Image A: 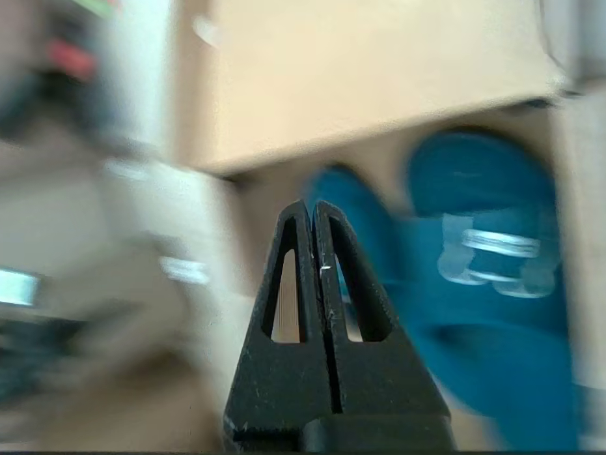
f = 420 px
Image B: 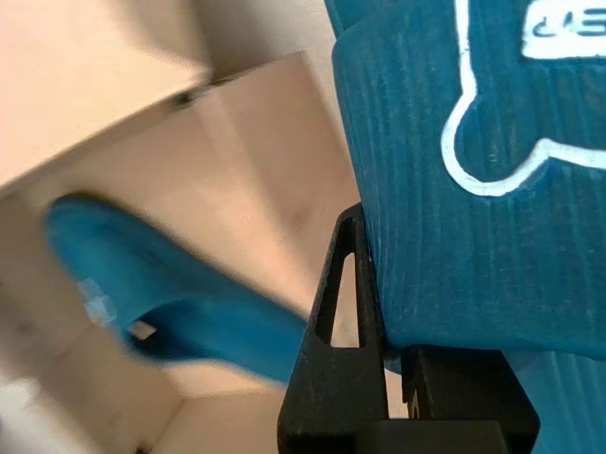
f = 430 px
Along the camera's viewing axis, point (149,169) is 0.39 metres out.
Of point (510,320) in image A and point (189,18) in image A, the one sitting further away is point (189,18) in image A.
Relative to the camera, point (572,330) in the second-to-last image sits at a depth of 0.32 metres.
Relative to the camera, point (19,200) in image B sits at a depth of 0.44 metres.
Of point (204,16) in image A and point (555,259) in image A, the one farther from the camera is point (204,16) in image A.
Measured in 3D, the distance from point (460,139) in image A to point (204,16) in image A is 0.29 metres.
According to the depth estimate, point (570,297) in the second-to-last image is 0.31 metres from the camera.
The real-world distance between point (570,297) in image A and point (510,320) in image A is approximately 0.04 metres.
